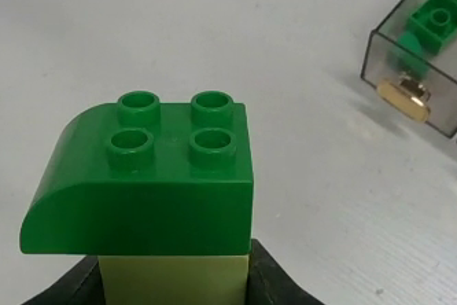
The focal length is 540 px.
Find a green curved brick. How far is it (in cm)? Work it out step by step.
Position in the image: (147, 177)
Opposite edges: (44, 173), (251, 173)
Apparent span = 251 - 44 = 207 px
Real span ~ 4.4 cm
Distance from the camera = focal length * real span / apparent span = 540 * 4.4 / 207 = 11.5 cm
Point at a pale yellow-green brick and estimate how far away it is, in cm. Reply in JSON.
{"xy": [190, 287], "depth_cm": 12.0}
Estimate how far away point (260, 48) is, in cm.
42.0
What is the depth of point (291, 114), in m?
0.40
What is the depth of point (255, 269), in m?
0.12
